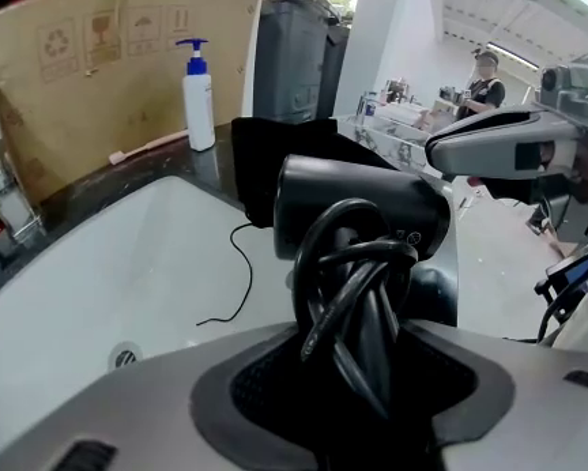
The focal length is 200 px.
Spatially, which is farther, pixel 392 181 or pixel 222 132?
pixel 222 132

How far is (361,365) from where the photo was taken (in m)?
0.084

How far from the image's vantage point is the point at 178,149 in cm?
32.3

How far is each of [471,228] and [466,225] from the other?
0.065 meters

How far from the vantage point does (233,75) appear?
14.29 inches

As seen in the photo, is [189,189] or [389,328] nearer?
[389,328]

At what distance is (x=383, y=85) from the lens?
1023mm

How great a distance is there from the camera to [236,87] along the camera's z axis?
391 millimetres

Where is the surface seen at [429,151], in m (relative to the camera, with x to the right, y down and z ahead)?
(0.097, -0.063, 0.122)

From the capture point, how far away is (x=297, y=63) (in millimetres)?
780

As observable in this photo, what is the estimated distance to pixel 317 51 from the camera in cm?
83.5

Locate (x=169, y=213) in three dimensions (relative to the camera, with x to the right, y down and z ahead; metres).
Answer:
(-0.141, -0.023, 0.227)

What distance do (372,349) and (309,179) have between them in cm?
9.7

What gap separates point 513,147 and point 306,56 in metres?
1.089

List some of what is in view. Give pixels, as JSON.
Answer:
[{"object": "hair dryer", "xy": [362, 202]}, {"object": "looped cord", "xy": [354, 282]}]

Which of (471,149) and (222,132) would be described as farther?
(222,132)

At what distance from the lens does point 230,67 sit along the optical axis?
344mm

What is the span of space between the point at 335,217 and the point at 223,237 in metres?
0.145
